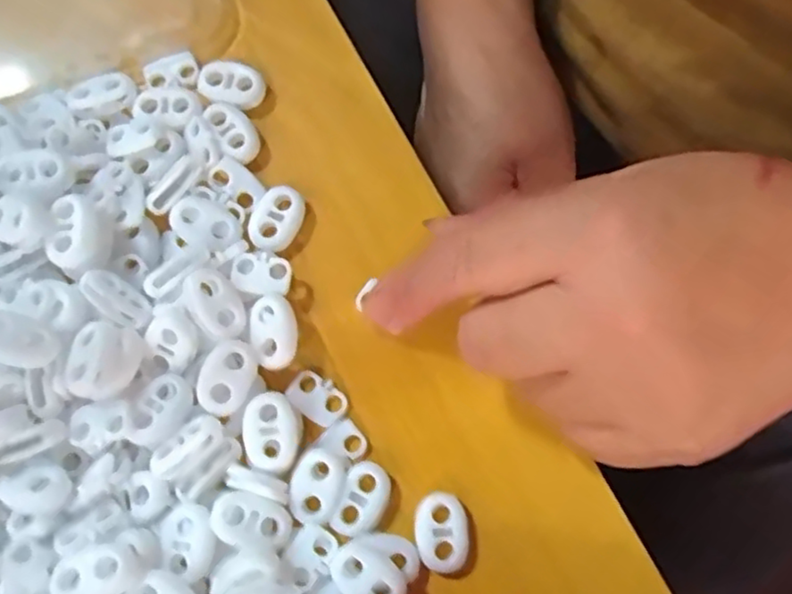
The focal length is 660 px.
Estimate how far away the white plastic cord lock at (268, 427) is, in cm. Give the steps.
Edges: (271, 391), (271, 473)
True size ≈ 2.4 cm
Apparent size = 473 - 391 = 82 px
Distance from the camera = focal length · true size / apparent size = 660 · 2.4 / 82 = 19.3 cm
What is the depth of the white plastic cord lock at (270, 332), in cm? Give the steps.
Edges: (268, 295), (278, 370)
True size ≈ 2.3 cm
Apparent size = √((278 - 268)² + (370 - 295)²) = 76 px
Distance from the camera = focal length · true size / apparent size = 660 · 2.3 / 76 = 20.0 cm
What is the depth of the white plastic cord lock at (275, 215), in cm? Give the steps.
Edges: (277, 185), (276, 253)
True size ≈ 2.2 cm
Apparent size = √((277 - 276)² + (253 - 185)²) = 68 px
Distance from the camera = focal length · true size / apparent size = 660 · 2.2 / 68 = 21.4 cm
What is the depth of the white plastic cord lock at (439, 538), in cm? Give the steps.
Edges: (442, 491), (442, 575)
True size ≈ 2.5 cm
Apparent size = 575 - 491 = 84 px
Distance from the camera = focal length · true size / apparent size = 660 · 2.5 / 84 = 19.6 cm
